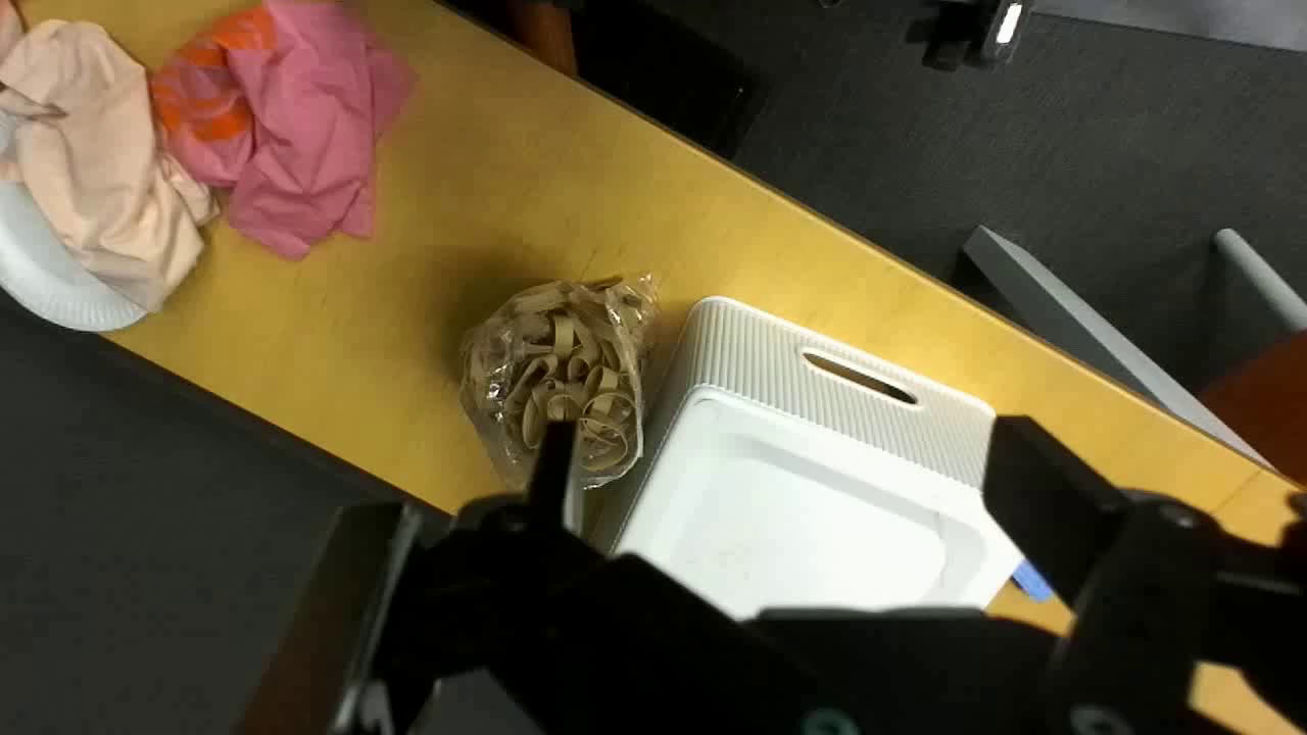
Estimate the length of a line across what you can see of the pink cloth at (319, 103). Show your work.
Real span ~ 18.8 cm
Endpoints: (222, 186), (385, 49)
Apparent span = sqrt((385 - 222)**2 + (186 - 49)**2) = 213 px
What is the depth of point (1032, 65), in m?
1.172
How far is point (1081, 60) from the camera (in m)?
1.160
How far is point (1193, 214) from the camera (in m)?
1.236
